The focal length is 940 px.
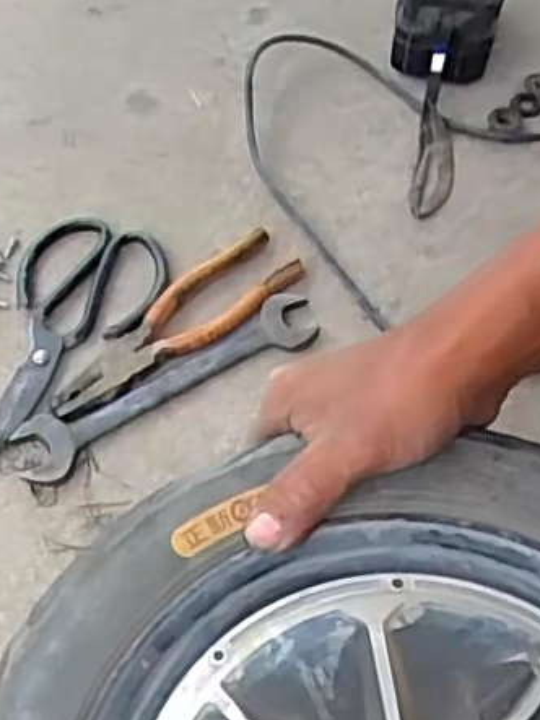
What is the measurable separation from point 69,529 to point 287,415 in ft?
0.638

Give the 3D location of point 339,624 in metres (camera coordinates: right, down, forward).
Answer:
(0.027, 0.107, 0.373)

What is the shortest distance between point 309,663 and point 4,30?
1.928 ft

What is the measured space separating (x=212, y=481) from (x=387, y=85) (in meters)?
0.432

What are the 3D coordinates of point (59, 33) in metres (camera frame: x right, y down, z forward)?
(-0.168, -0.258, 0.750)

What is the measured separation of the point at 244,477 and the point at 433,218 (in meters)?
0.331

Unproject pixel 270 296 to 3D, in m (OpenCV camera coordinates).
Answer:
(0.000, -0.042, 0.633)

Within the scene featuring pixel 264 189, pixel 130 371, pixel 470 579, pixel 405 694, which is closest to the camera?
pixel 405 694

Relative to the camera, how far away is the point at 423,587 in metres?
0.389

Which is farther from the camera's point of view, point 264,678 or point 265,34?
point 265,34

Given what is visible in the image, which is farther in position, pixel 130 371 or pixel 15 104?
pixel 15 104

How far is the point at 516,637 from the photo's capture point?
0.367 m

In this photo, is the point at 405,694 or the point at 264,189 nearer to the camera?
the point at 405,694

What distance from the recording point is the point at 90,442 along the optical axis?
0.579m

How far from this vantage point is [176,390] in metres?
0.602

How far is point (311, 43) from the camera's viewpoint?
73.1cm

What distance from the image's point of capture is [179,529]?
0.402m

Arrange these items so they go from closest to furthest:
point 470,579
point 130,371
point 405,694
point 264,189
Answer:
1. point 405,694
2. point 470,579
3. point 130,371
4. point 264,189

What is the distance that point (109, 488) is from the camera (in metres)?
0.569

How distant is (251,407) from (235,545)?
0.203m

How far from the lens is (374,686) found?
0.356m

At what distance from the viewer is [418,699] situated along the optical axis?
35.3cm

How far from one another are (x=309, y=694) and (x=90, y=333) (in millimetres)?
329
